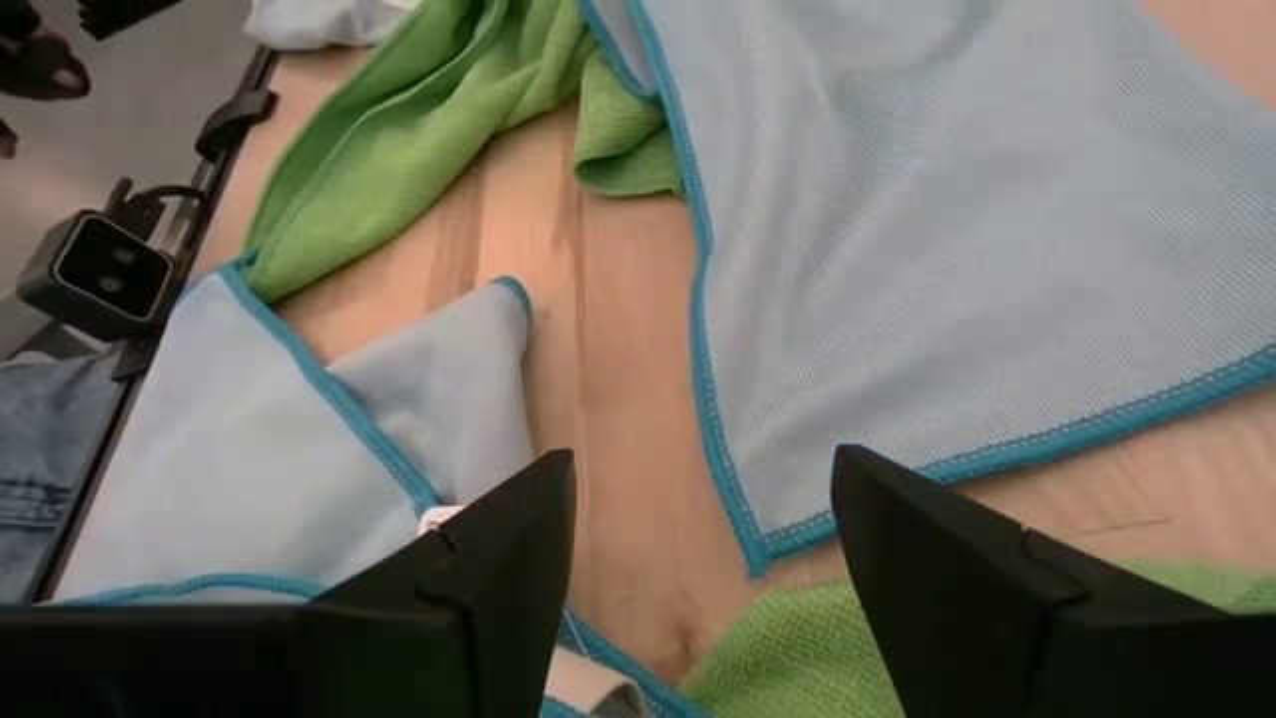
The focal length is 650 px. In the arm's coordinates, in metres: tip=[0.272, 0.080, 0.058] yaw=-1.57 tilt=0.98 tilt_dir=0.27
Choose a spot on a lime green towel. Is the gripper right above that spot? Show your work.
Lime green towel: at (481, 62)
Spot straight below the gripper: (783, 573)
Gap right in the image ~ -0.107 m
Gap up in the image ~ 0.236 m
Image right, in the arm's axes = (cos(yaw), sin(yaw)) = (cos(-1.57), sin(-1.57)) = (0.001, -1.000)
Image up, in the arm's axes = (-sin(yaw), cos(yaw)) = (1.000, 0.001)
Move = gap right * image right + gap up * image up = -0.107 * (0.001, -1.000) + 0.236 * (1.000, 0.001) = (0.236, 0.107) m
New position = tip + move = (0.272, 0.080) + (0.236, 0.107) = (0.508, 0.187) m
Length of the move = sqrt(0.236**2 + 0.107**2) = 0.259 m
Lined up (within 0.02 m)? 0.259 >= 0.02, so no
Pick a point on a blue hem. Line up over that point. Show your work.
Blue hem: at (329, 387)
Spot straight below the gripper: (783, 573)
Gap right in the image ~ -0.159 m
Gap up in the image ~ 0.079 m
Image right, in the arm's axes = (cos(yaw), sin(yaw)) = (cos(-1.57), sin(-1.57)) = (0.001, -1.000)
Image up, in the arm's axes = (-sin(yaw), cos(yaw)) = (1.000, 0.001)
Move = gap right * image right + gap up * image up = -0.159 * (0.001, -1.000) + 0.079 * (1.000, 0.001) = (0.079, 0.159) m
New position = tip + move = (0.272, 0.080) + (0.079, 0.159) = (0.351, 0.239) m
Length of the move = sqrt(0.079**2 + 0.159**2) = 0.178 m
Lined up to begin with (within 0.02 m)? 0.178 >= 0.02, so no
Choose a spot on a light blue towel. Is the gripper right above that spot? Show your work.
Light blue towel: at (981, 172)
Spot straight below the gripper: (783, 573)
Gap right in the image ~ 0.077 m
Gap up in the image ~ 0.118 m
Image right, in the arm's axes = (cos(yaw), sin(yaw)) = (cos(-1.57), sin(-1.57)) = (0.001, -1.000)
Image up, in the arm's axes = (-sin(yaw), cos(yaw)) = (1.000, 0.001)
Move = gap right * image right + gap up * image up = 0.077 * (0.001, -1.000) + 0.118 * (1.000, 0.001) = (0.118, -0.077) m
New position = tip + move = (0.272, 0.080) + (0.118, -0.077) = (0.390, 0.003) m
Length of the move = sqrt(0.118**2 + (-0.077)**2) = 0.141 m
Lined up (within 0.02 m)? 0.141 >= 0.02, so no
